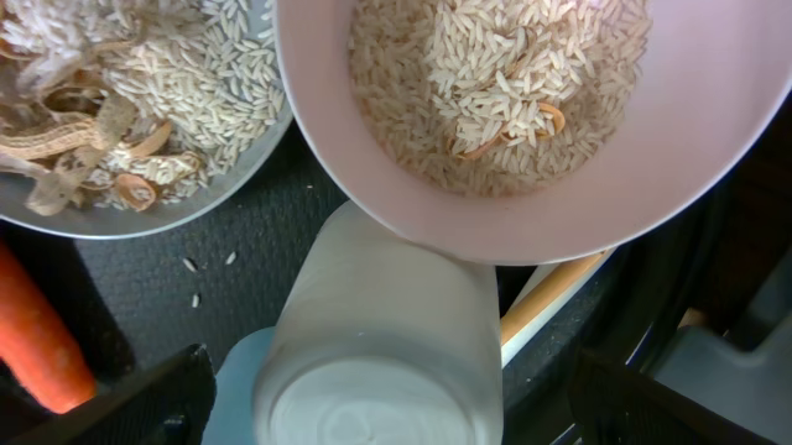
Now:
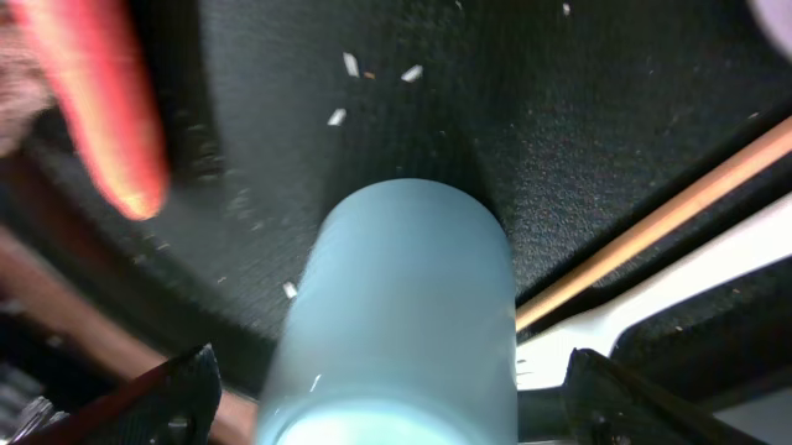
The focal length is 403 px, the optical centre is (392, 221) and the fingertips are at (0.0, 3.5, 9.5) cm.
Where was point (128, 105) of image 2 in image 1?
[42, 344]
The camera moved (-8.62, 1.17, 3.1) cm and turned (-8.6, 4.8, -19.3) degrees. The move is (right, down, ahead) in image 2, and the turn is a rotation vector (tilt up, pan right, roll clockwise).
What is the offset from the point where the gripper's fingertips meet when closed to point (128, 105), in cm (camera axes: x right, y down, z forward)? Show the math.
Same point in image 1: (42, 344)
Lens distortion: small
With the camera's turn undone = (42, 344) rotated by (8.6, -4.8, 19.3) degrees = (-29, 154)
Parallax in x = -29 - 128 = -157 px
Pixels from centre = -29 - 392 = -421 px
Depth = (focal length × move right - pixels from centre × move ahead) / parallax = (403 × (-8.62) - (-421) × 3.1) / (-157) = (-3473.86 - (-1305.1)) / (-157) = -2168.76 / (-157) = 13.8 cm
Right of the camera ≈ -9.2 cm
Down from the camera ≈ -4.0 cm
From the fingertips = (right, down, depth) - fingertips = (-9.2, -4.0, 13.8) - (0.0, 3.5, 9.5) = (-9.2, -7.5, 4.3) cm
If I closed now, would that point be between the fingertips? no
